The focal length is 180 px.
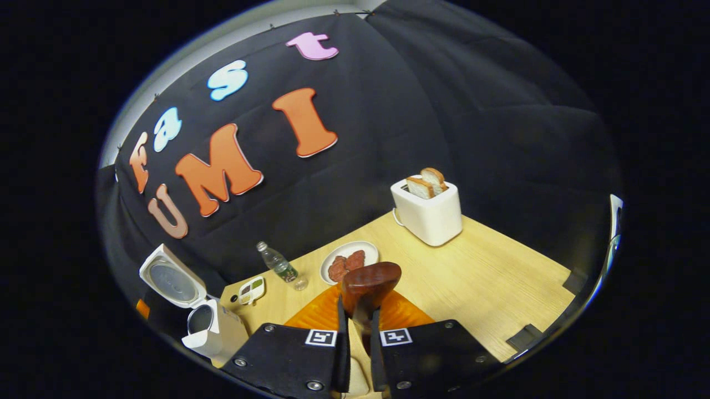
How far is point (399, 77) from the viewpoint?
1.848ft

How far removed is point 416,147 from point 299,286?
0.754m

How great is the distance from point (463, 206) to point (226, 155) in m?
1.085

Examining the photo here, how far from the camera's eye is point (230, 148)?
49.6 cm

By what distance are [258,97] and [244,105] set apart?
61 millimetres

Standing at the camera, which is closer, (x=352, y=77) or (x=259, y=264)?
(x=352, y=77)

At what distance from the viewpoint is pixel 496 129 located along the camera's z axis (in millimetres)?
445

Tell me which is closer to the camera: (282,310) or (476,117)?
(282,310)

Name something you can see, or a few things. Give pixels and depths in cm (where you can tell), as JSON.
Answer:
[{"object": "wooden table", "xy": [488, 277], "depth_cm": 27.1}, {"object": "brown wooden spoon", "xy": [369, 284], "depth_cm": 7.8}, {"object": "water bottle", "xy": [280, 267]}, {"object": "toaster", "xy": [428, 213], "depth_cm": 38.5}]

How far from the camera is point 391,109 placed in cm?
61.5

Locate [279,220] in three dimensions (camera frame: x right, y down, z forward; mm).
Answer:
(-297, 74, 645)

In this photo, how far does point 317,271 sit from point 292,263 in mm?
170

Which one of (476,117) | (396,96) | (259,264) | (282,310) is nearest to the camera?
(282,310)

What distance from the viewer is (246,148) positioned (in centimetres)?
52.1

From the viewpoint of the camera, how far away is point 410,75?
56.6cm

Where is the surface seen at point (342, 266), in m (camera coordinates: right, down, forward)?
(-0.041, 0.219, 0.510)

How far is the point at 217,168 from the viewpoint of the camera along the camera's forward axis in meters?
0.502

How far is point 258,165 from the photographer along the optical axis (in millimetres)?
556
